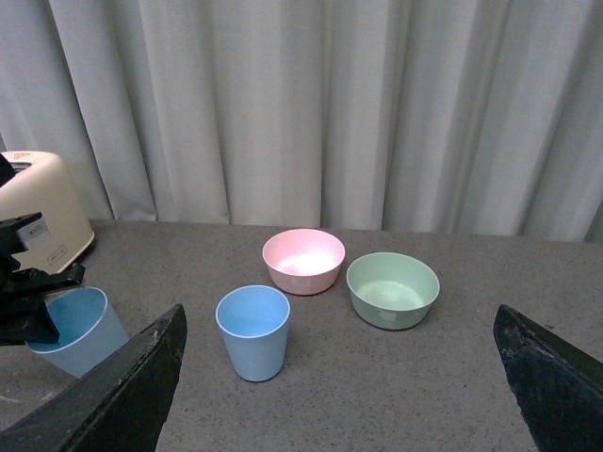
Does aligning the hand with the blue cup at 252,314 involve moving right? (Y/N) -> N.
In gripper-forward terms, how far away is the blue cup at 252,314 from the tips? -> About 25.4 centimeters.
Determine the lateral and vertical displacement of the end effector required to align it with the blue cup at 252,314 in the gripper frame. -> 6.7 centimeters left and 23.6 centimeters down.
